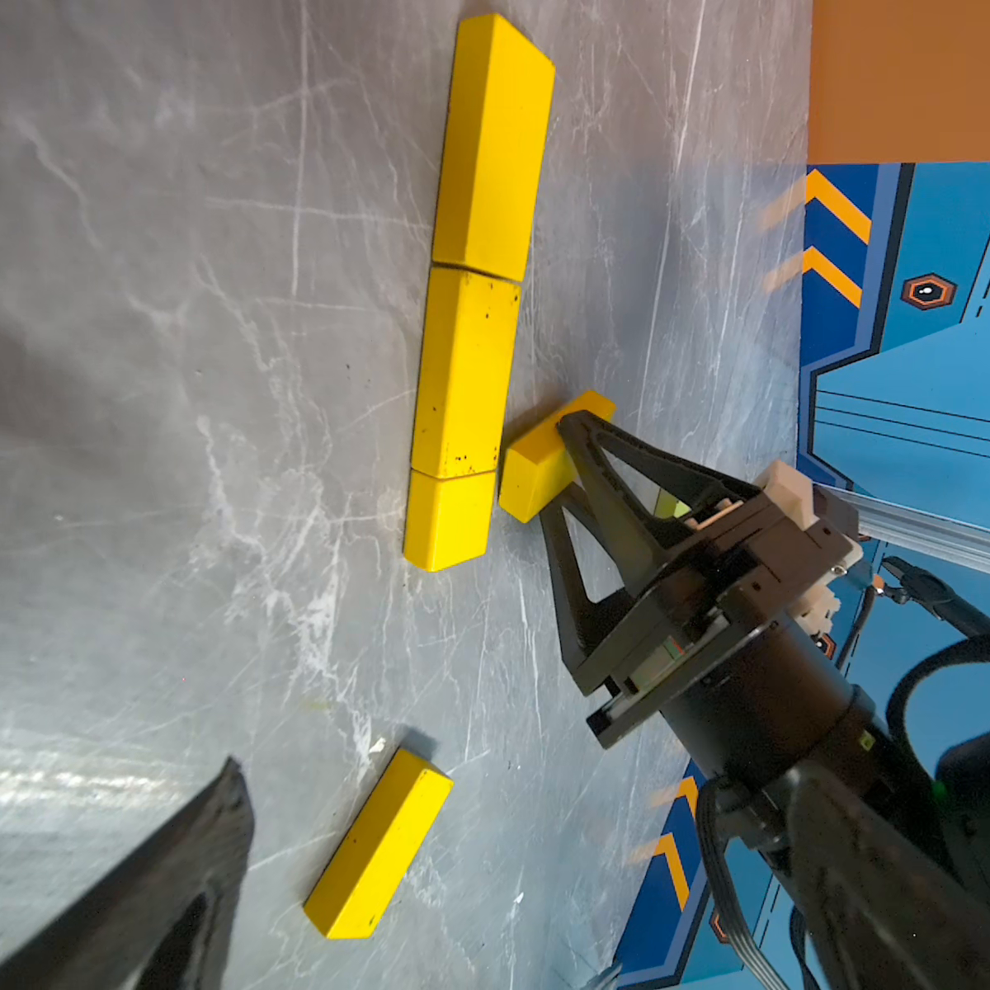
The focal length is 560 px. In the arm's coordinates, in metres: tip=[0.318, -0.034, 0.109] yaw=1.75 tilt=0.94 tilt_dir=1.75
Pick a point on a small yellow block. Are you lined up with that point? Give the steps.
Small yellow block: at (540, 469)
Going straight down, the gripper lands at: (235, 592)
Error right in the picture ~ 0.113 m
Error up in the picture ~ -0.004 m
Picture right, in the arm's axes = (cos(yaw), sin(yaw)) = (cos(1.75), sin(1.75)) = (-0.178, 0.984)
Picture up, in the arm's axes = (-sin(yaw), cos(yaw)) = (-0.984, -0.178)
Move = error right * picture right + error up * picture up = 0.113 * (-0.178, 0.984) + (-0.004) * (-0.984, -0.178) = (-0.016, 0.112) m
Target = tip + move = (0.318, -0.034) + (-0.016, 0.112) = (0.302, 0.078) m
Distance to move = sqrt((-0.016)**2 + 0.112**2) = 0.113 m
Lined up (within 0.02 m)? 0.113 >= 0.02, so no
